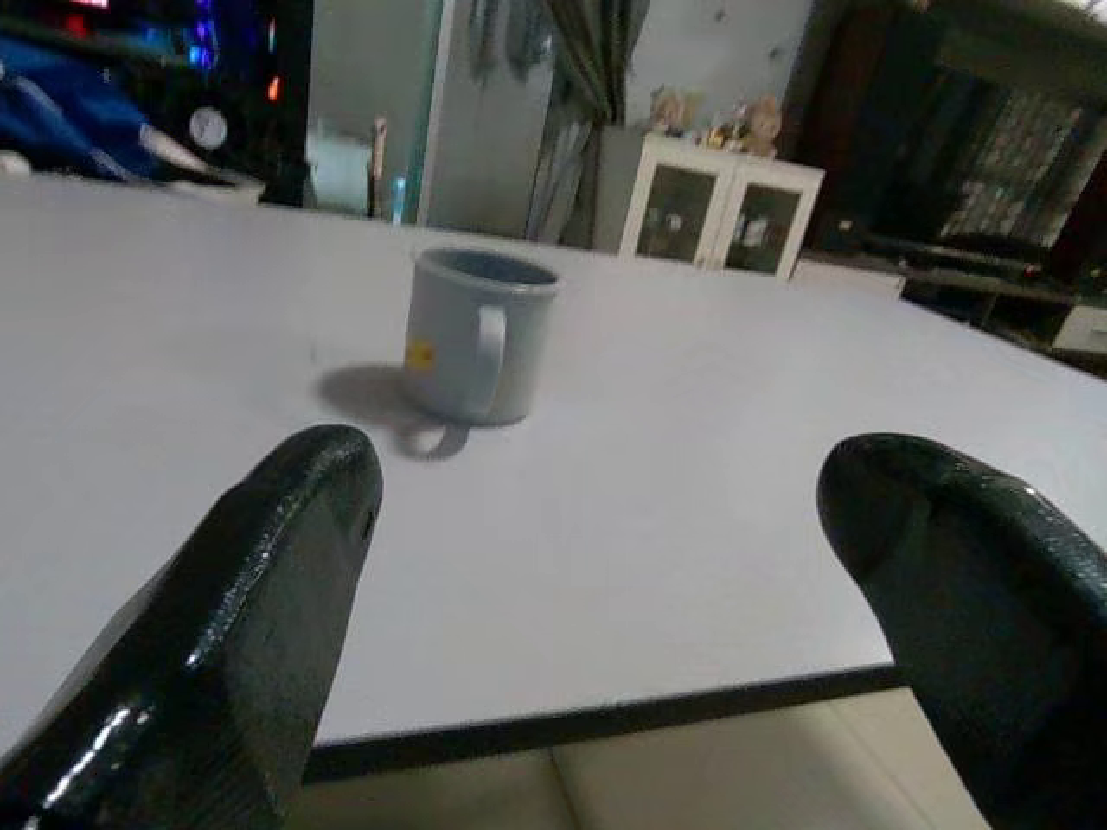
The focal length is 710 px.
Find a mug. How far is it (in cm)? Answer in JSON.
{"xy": [478, 332], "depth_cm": 34.2}
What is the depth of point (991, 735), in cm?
7.1
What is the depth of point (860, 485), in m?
0.093
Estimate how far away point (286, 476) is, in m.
0.078
